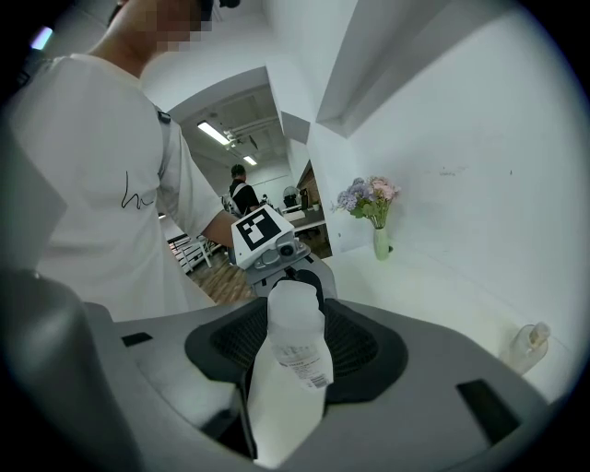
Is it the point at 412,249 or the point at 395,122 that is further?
the point at 412,249

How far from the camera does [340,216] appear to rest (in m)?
0.87

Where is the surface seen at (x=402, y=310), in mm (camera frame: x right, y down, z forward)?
(261, 189, 269)

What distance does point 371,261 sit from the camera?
0.50m

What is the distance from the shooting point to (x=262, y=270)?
19.1 cm

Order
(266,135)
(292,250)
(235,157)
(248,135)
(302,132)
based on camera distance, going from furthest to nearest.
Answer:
(235,157), (266,135), (248,135), (302,132), (292,250)

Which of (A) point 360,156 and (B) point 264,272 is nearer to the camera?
(B) point 264,272

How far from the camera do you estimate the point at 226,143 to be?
2.95 metres

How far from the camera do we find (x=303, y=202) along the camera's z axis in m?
3.60

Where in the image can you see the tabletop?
(437, 295)

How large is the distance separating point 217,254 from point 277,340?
4.98m

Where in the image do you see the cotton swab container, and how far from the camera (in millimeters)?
(296, 327), 95 millimeters

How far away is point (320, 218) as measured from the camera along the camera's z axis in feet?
5.68

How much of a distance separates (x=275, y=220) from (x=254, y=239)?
1.56 inches

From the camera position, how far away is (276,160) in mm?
4541

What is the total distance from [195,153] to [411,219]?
4.79m

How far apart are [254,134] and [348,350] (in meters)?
4.75

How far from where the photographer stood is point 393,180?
0.48 meters

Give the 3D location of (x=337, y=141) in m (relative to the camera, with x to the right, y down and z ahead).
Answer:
(0.253, -0.562, 0.742)
